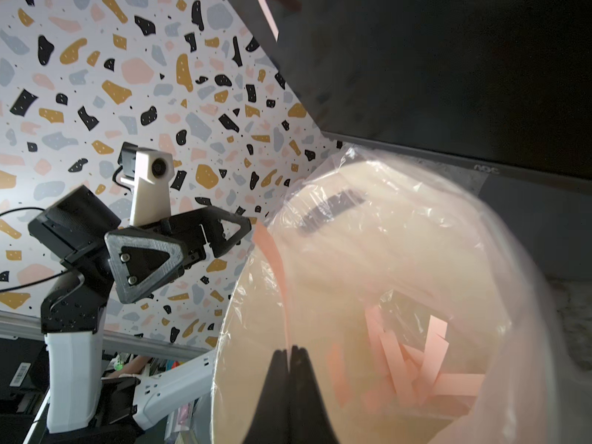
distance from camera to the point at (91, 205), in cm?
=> approx. 29.4 cm
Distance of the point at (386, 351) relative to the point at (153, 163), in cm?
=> approx. 34.1 cm
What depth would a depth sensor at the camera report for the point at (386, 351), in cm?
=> approx. 30.6 cm
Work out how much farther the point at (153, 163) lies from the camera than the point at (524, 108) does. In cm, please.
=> approx. 10.7 cm
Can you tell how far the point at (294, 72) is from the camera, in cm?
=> approx. 37.0 cm
